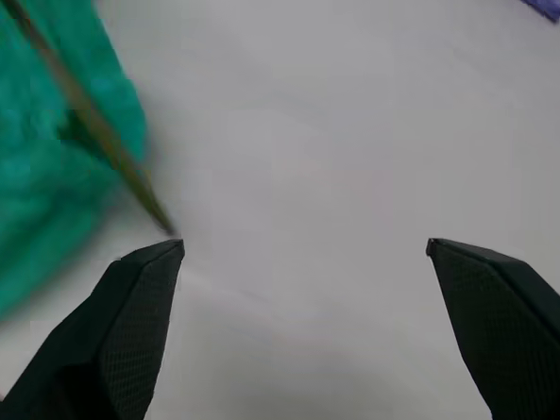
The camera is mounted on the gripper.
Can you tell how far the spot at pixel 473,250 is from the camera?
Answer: About 9 cm from the camera.
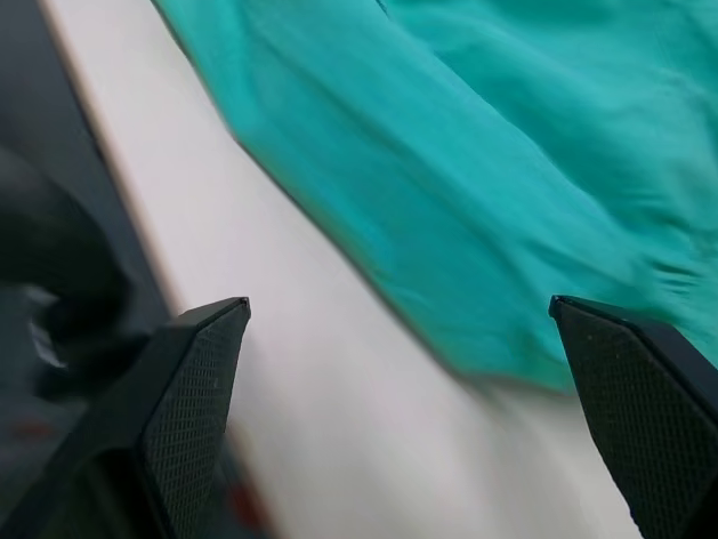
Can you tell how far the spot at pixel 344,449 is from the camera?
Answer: About 13 cm from the camera.
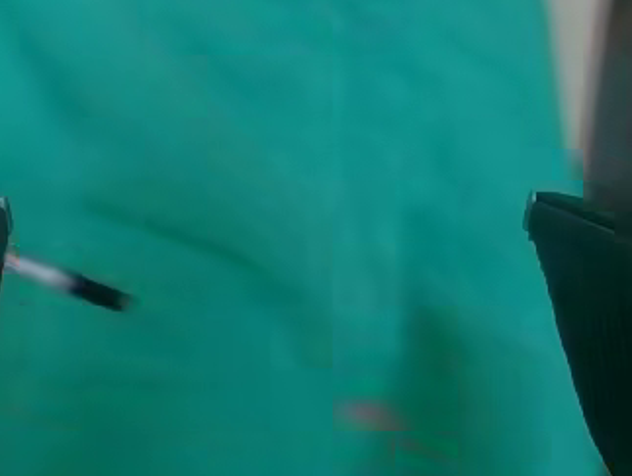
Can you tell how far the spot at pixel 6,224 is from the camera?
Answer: About 10 cm from the camera.
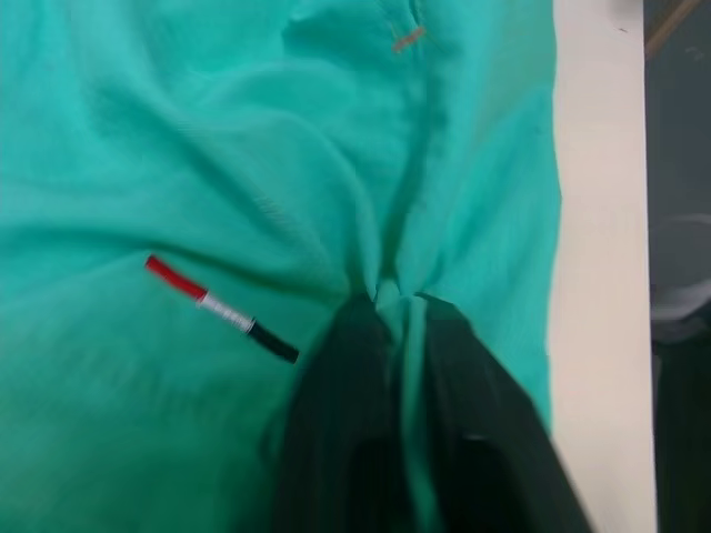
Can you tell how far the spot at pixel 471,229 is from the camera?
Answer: About 10 cm from the camera.
